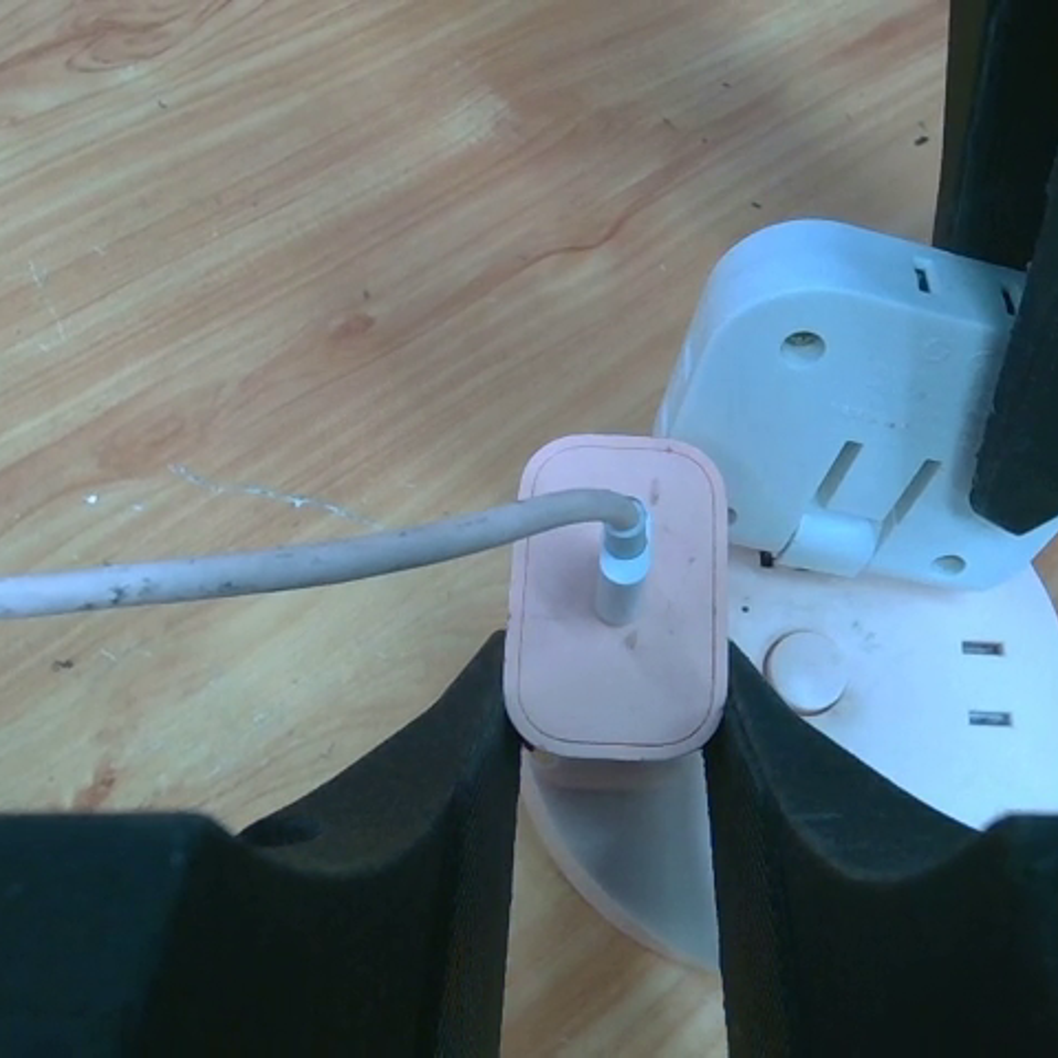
sensor-to-plug at pixel (620, 589) distance	108 mm
the plug at pixel (620, 589) size along longest axis	41 mm
the plug at pixel (620, 589) span across	26 mm
